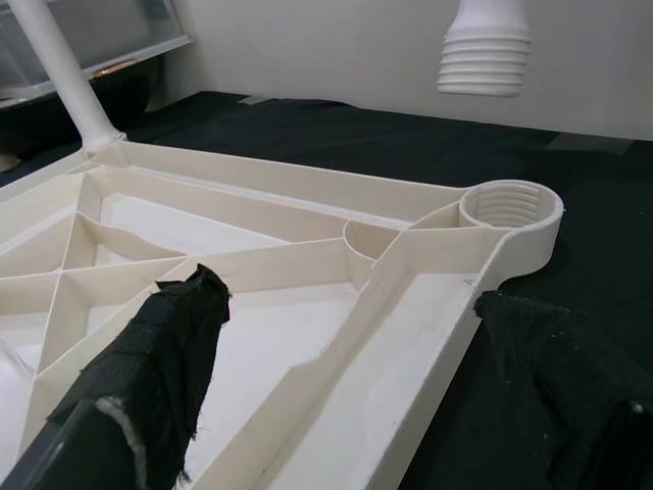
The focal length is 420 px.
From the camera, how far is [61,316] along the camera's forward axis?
0.258m

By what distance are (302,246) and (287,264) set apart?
15mm

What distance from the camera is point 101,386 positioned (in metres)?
0.060

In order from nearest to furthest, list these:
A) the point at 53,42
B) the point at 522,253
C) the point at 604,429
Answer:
the point at 604,429 < the point at 522,253 < the point at 53,42

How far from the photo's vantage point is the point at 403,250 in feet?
0.795

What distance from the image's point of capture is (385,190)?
0.302 m

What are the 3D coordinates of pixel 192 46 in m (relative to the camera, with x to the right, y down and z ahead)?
(-0.233, -0.327, 0.694)

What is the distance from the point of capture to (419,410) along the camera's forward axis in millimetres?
168

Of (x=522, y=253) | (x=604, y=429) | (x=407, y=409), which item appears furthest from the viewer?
(x=522, y=253)

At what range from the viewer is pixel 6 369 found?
0.246m

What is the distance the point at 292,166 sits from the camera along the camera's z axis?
0.345 m

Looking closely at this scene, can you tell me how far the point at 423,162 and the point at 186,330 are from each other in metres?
0.334

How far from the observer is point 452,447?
0.552ft

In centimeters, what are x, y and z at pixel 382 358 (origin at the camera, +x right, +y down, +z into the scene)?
(2.4, 5.5, 19.7)

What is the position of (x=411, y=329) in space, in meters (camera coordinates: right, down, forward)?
(0.040, 0.043, 0.209)

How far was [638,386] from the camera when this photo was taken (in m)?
0.061

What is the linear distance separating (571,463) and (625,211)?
25.6 cm

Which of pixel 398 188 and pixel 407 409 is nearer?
pixel 407 409

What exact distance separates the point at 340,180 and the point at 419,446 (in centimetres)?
20.3

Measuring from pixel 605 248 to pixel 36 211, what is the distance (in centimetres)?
49.3

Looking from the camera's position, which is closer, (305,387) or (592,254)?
(305,387)

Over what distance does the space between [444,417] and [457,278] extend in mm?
83

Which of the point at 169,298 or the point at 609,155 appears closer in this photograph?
the point at 169,298
